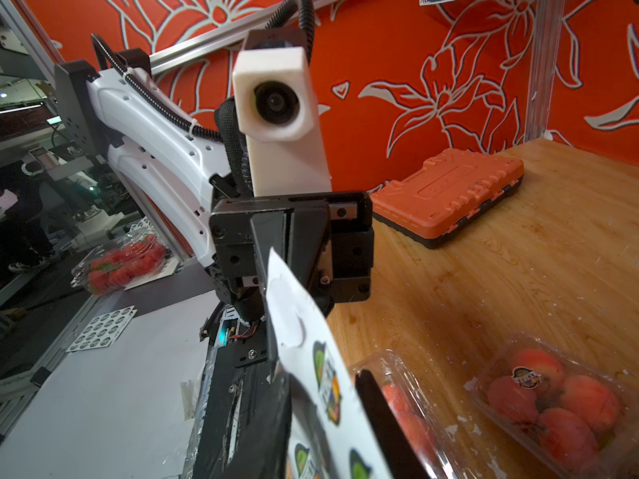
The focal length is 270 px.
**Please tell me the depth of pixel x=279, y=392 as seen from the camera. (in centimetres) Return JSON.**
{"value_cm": 8.1}

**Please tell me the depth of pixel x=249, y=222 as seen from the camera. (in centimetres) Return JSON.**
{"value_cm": 16.1}

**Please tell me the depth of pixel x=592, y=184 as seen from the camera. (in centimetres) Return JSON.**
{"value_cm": 49.7}

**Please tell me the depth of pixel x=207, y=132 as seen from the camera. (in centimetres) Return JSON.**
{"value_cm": 32.0}

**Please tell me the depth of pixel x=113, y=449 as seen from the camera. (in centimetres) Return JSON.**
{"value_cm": 39.2}

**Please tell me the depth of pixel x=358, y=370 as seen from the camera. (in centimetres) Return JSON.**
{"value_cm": 35.8}

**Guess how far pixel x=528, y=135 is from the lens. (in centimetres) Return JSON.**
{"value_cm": 73.0}

